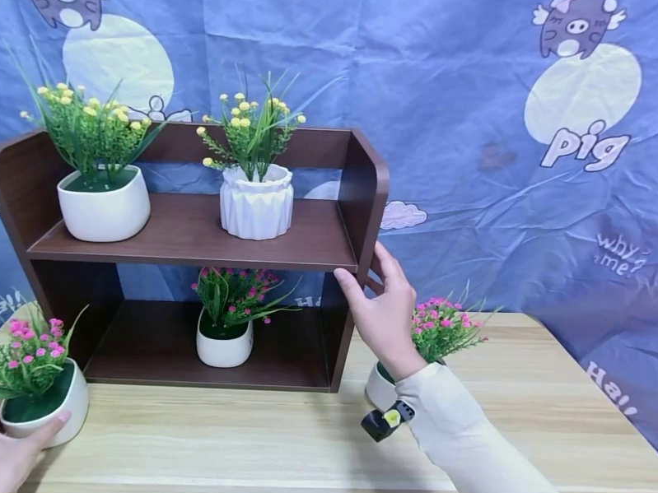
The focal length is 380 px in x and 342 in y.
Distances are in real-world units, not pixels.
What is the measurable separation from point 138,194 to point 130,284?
12.23 inches

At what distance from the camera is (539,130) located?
608mm

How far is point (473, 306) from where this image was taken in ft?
2.59

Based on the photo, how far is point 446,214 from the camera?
679 mm

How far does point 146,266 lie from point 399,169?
477 mm

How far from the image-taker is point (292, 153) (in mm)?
573

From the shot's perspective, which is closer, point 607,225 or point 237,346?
point 237,346

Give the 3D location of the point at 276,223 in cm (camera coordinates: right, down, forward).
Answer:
(-6.5, -3.1, 46.9)

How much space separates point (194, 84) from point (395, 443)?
1.992 ft

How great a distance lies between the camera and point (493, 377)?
2.171ft

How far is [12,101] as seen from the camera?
454 millimetres

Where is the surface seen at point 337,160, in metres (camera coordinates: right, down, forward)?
(0.010, -0.137, 0.561)

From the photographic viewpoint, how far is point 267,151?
1.467 ft

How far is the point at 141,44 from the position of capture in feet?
1.51

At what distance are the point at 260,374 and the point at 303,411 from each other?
92mm

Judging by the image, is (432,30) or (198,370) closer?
(432,30)

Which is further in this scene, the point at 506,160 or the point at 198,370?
the point at 506,160

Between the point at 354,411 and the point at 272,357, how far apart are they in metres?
0.15

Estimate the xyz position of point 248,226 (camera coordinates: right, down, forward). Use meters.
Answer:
(-0.098, -0.027, 0.458)

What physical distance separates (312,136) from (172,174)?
0.729 ft

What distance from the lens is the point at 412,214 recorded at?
67.1 centimetres

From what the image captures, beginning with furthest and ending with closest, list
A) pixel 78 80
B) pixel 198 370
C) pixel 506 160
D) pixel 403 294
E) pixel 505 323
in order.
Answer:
pixel 505 323 > pixel 506 160 > pixel 198 370 > pixel 78 80 > pixel 403 294

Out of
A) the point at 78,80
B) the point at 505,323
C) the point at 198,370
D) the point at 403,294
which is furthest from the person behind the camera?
the point at 505,323
